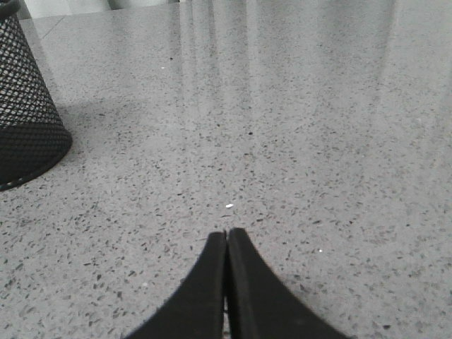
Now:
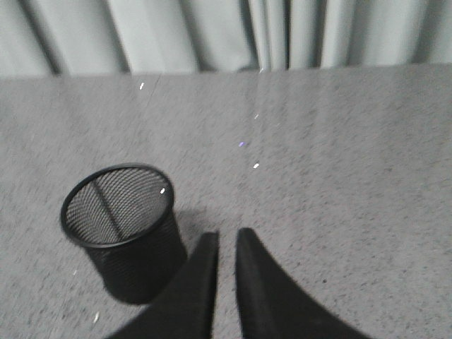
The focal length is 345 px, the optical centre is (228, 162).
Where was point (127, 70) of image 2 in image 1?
[25, 19]
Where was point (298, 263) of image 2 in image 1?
[218, 123]
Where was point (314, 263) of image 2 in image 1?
[238, 120]
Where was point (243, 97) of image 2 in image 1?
[157, 19]
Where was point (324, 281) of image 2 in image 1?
[251, 131]
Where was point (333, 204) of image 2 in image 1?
[259, 75]
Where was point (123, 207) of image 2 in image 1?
out of view
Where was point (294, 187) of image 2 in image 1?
[214, 69]
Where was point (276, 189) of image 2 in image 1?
[193, 73]
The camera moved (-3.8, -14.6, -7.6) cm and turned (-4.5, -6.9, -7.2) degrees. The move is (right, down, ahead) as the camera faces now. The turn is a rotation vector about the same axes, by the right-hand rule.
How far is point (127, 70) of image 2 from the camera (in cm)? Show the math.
Same point in image 1: (25, 19)
Lens distortion: small
With the camera's turn undone = (25, 19) rotated by (4.5, 6.9, 7.2) degrees = (91, -26)
Disparity in y = -26 - 70 = -96 px
Pixels from centre = -26 - 162 = -188 px
Depth = (focal length * move down - pixels from centre * move ahead) / disparity = (345 * (-14.6) - (-188) * (-7.6)) / (-96) = (-5037 - 1428.8) / (-96) = -6465.8 / (-96) = 67.4 cm
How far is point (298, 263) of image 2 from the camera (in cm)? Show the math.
Same point in image 1: (218, 123)
Lens distortion: small
With the camera's turn undone = (218, 123) rotated by (4.5, 6.9, 7.2) degrees = (266, 97)
Disparity in y = 97 - 263 = -166 px
Pixels from centre = 97 - 162 = -65 px
Depth = (focal length * move down - pixels from centre * move ahead) / disparity = (345 * (-14.6) - (-65) * (-7.6)) / (-166) = (-5037 - 494) / (-166) = -5531 / (-166) = 33.3 cm
